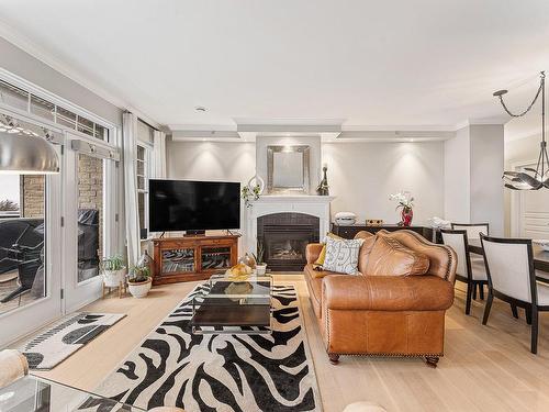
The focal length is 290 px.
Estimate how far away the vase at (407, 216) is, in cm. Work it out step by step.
Edges: (407, 206), (407, 227)
Actual size ≈ 38.3 cm
Size in pixels = 227 − 206 = 21 px
Distance from the camera = focal length × actual size / size in pixels = 290 × 38.3 / 21 = 528.9 cm
